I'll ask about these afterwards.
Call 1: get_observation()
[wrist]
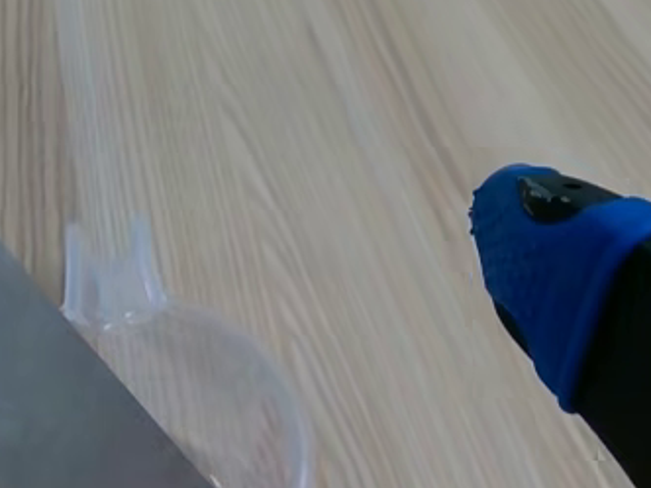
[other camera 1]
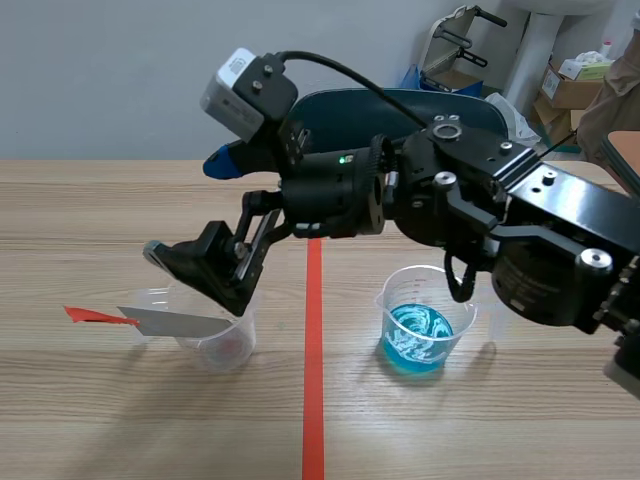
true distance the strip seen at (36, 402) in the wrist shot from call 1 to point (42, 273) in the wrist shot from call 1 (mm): 129
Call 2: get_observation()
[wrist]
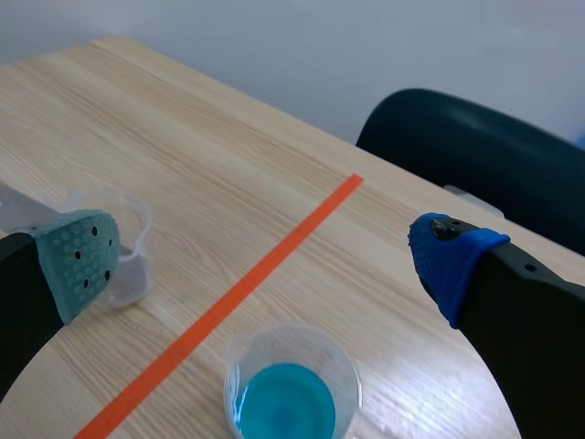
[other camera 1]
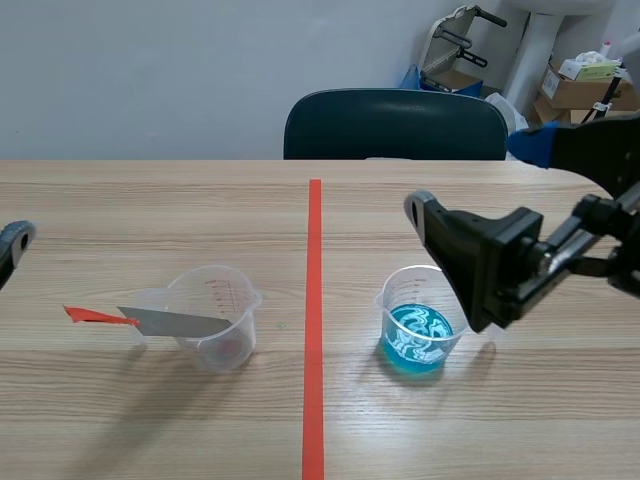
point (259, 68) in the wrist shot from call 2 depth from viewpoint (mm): 938
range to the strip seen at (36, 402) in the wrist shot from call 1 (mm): 200
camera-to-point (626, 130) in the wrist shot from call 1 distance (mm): 419
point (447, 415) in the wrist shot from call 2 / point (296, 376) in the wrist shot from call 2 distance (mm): 143
